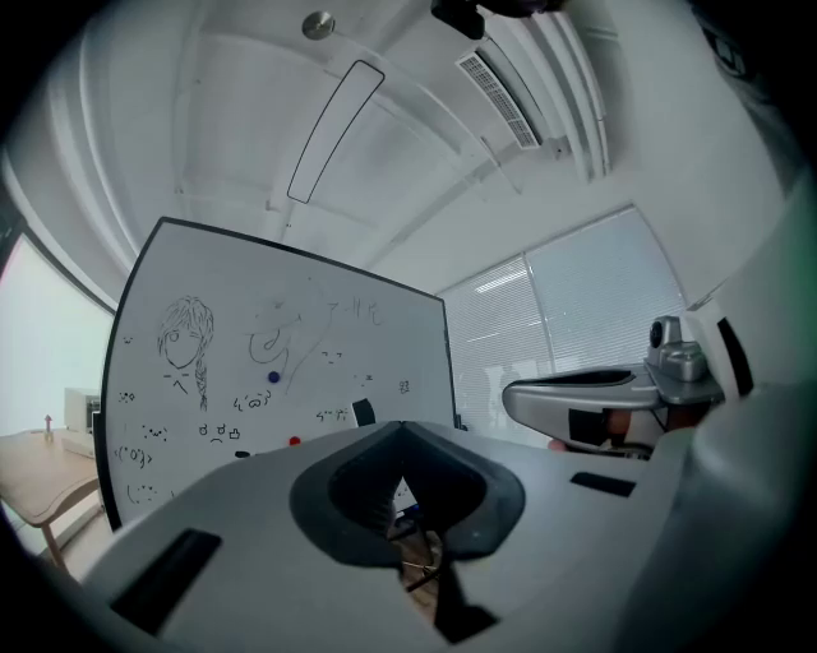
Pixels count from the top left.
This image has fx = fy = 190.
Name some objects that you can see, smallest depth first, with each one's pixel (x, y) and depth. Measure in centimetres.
- whiteboard eraser: [363, 412]; 56.2 cm
- white window blind: [497, 336]; 178.5 cm

